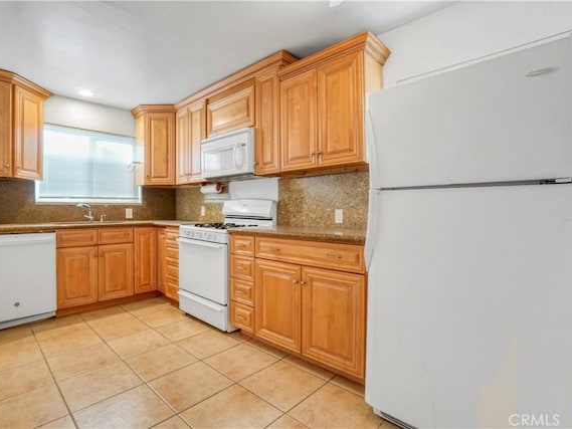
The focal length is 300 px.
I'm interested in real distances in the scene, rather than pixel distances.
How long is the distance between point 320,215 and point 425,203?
4.30 feet

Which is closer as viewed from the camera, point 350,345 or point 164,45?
point 350,345

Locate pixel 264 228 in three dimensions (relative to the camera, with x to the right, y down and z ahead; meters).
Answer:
(-0.18, 0.12, 2.47)

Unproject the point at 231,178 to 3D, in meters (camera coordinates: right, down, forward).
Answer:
(-0.59, -0.39, 3.16)

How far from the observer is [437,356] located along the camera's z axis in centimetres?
127

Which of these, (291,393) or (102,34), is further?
(102,34)

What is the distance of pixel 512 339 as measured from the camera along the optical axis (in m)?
1.12

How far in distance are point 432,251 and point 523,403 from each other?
0.60 metres

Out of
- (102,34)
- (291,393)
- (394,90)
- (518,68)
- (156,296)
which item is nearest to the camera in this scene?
(518,68)

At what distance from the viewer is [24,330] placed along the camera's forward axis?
2.52 m

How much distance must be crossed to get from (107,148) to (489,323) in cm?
418

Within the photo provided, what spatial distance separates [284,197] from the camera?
9.30ft

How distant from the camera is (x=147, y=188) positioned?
404 cm

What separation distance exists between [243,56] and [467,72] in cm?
187

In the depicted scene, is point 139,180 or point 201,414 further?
point 139,180

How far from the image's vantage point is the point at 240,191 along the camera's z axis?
326 centimetres

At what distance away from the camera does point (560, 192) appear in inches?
41.8

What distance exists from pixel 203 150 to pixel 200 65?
2.72ft

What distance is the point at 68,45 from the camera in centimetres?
225

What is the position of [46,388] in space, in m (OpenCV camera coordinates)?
(-1.41, 1.02, 1.70)

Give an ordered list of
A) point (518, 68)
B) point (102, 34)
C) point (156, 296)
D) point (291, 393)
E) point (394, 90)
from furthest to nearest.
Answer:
1. point (156, 296)
2. point (102, 34)
3. point (291, 393)
4. point (394, 90)
5. point (518, 68)

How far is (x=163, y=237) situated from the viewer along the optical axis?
3.39 metres

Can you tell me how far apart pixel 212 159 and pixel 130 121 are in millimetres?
1701
